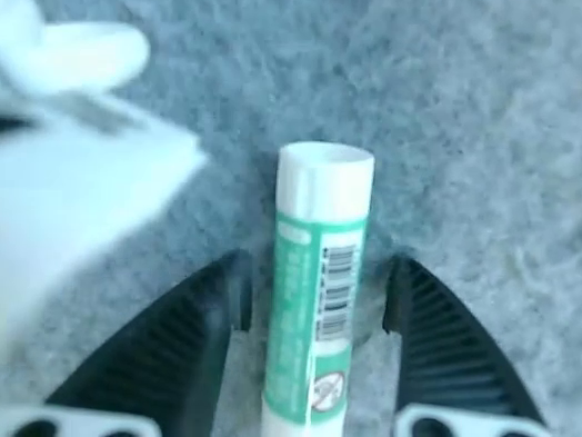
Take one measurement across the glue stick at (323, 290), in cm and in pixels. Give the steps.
Real size ≈ 1.8 cm
Endpoints: (273, 287), (356, 293)
Size in pixels = sqrt((356 - 273)^2 + (293 - 287)^2) = 83 px
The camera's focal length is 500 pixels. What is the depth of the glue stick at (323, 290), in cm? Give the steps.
Distance = focal length * real size / size in pixels = 500 * 1.8 / 83 = 10.8 cm
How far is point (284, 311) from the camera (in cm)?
10.9
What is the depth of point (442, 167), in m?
0.11
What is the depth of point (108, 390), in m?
0.08
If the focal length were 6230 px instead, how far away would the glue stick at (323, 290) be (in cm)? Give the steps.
Distance = focal length * real size / size in pixels = 6230 * 1.8 / 83 = 135.1 cm
